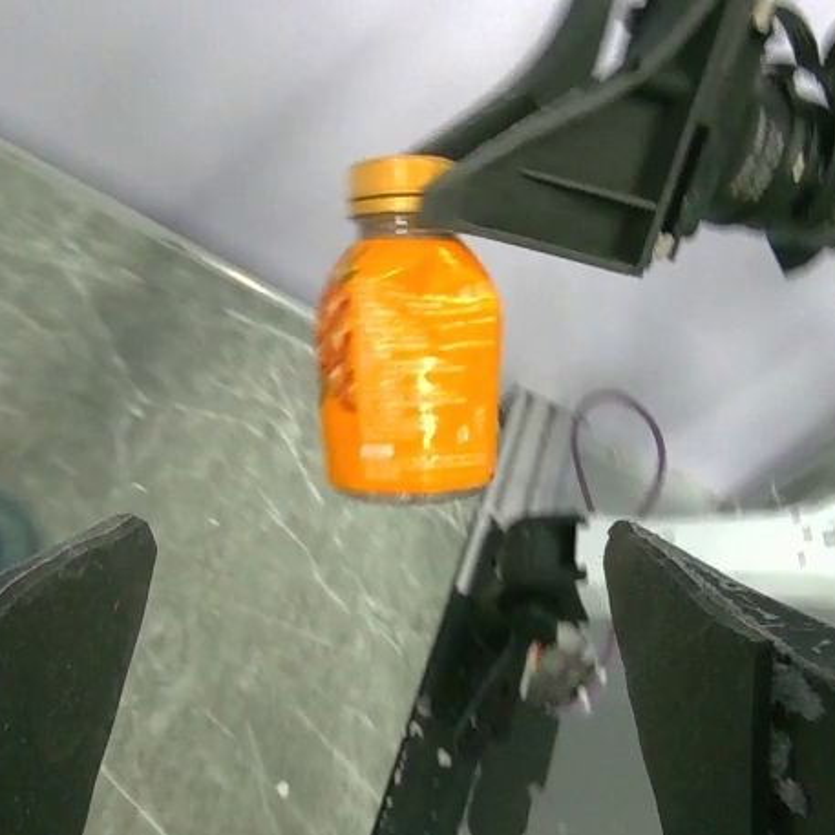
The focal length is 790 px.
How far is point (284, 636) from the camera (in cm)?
63.0
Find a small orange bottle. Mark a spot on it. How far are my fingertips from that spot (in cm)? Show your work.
Where the fingertips would meet: at (374, 536), depth ≈ 14.9 cm
Small orange bottle: at (412, 306), depth ≈ 25.6 cm
Ahead = object depth - fingertip depth = 25.6 - 14.9 = 10.7 cm
Right of the fingertips ≈ 0.8 cm
Down from the fingertips ≈ -6.2 cm
Distance = √(ahead² + right² + down²) = √(10.7² + 0.8² + (-6.2)²) = 12.4 cm
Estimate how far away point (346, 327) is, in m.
0.263
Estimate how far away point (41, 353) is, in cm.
68.2
